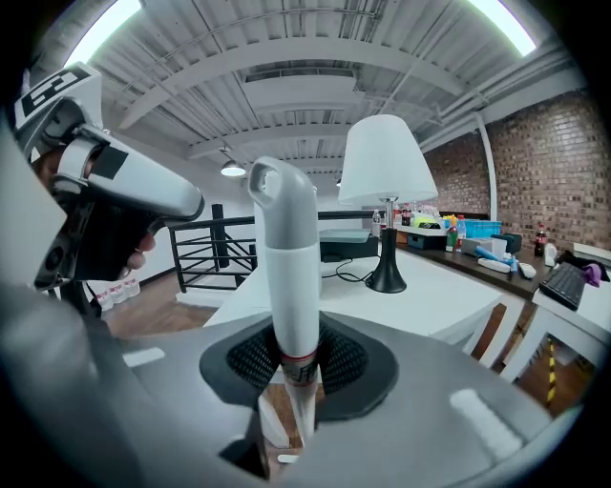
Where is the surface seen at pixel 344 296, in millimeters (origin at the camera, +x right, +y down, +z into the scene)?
(86, 114, 279)

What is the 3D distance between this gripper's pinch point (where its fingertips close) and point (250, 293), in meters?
0.247

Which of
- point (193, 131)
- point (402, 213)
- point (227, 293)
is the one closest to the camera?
point (402, 213)

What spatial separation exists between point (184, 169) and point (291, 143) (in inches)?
109.08

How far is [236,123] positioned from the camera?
7.453 feet

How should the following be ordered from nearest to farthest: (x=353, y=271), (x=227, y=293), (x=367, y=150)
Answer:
(x=367, y=150)
(x=353, y=271)
(x=227, y=293)

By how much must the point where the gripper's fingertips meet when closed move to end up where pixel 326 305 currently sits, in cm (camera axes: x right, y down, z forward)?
(5.3, 6.6, 14.6)

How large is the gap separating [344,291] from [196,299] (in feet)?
5.997

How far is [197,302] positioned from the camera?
1.409 m

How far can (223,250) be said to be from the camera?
8.065 feet

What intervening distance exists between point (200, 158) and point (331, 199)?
4487mm

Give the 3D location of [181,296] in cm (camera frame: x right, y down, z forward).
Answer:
(-147.6, 68.1, 140.4)

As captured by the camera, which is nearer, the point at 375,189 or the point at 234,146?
the point at 375,189

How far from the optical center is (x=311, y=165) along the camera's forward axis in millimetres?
4410

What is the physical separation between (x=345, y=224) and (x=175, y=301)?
5.111m

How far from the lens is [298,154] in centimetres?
410.5

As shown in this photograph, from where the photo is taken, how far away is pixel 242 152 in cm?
354.7

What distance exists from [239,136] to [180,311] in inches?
133.08

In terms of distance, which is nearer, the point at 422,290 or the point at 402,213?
the point at 422,290

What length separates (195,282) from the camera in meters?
1.790

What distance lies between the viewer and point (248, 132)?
258.9cm

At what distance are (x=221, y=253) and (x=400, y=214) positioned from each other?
2676mm

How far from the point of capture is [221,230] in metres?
2.459

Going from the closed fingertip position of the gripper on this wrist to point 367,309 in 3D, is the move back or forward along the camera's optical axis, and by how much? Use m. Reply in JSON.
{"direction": "forward", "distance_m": 0.121}

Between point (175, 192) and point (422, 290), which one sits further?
point (422, 290)

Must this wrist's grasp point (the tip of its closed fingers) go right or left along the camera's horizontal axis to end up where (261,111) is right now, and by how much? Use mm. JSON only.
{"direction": "left", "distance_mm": 613}

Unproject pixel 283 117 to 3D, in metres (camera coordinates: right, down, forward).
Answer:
(-0.374, -2.442, 2.307)
